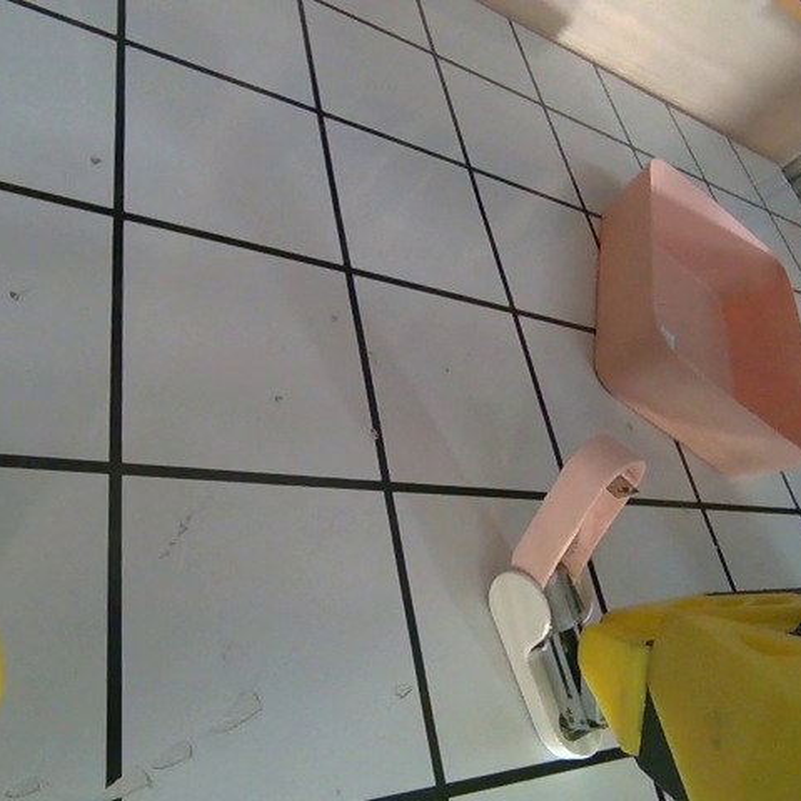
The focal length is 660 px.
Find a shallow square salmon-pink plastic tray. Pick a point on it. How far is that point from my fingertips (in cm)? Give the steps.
Where the fingertips would meet: pixel (325, 644), depth ≈ 9.4 cm
Shallow square salmon-pink plastic tray: pixel (703, 349), depth ≈ 41.5 cm
Forward = object depth − fingertip depth = 41.5 − 9.4 = 32.1 cm
Right of the fingertips ≈ 24.4 cm
Down from the fingertips ≈ -6.9 cm
Distance = √(forward² + right² + down²) = √(32.1² + 24.4² + (-6.9)²) = 40.9 cm
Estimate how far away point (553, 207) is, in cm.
40.8
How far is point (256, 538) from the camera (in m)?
0.211
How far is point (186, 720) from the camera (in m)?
0.176
